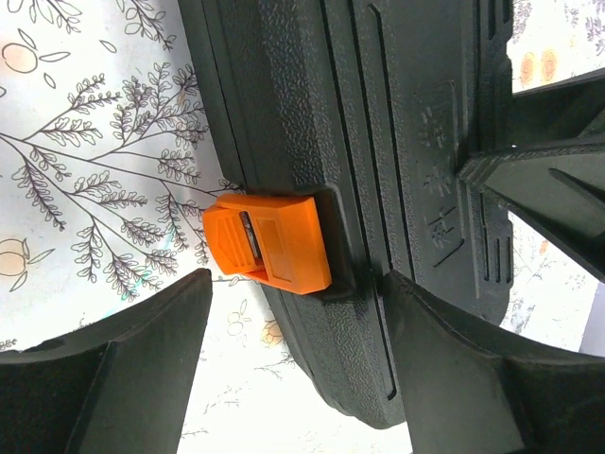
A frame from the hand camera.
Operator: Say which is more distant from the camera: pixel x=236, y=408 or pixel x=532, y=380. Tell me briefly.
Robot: Comparing how far pixel x=236, y=408 and pixel x=532, y=380 are from the camera, the farther is pixel x=236, y=408.
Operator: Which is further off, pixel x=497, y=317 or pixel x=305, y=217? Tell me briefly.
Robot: Of pixel x=497, y=317 and pixel x=305, y=217, the more distant from the viewpoint is pixel x=497, y=317.
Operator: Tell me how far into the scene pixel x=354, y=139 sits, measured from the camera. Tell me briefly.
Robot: Seen from the camera, pixel x=354, y=139 lies at a depth of 12.2 cm.
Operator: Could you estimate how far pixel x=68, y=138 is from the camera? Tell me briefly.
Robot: From where the picture was taken, pixel x=68, y=138 is about 13.0 cm away.
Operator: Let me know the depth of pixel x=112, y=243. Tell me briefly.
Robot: The distance between the lens and pixel x=112, y=243 is 14.7 cm.
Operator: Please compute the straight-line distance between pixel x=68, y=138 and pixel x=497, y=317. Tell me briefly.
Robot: distance from pixel x=68, y=138 to pixel x=497, y=317 is roughly 23.4 cm
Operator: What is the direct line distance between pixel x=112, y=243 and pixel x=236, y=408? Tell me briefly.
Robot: Pixel x=112, y=243 and pixel x=236, y=408 sit about 11.5 cm from each other.
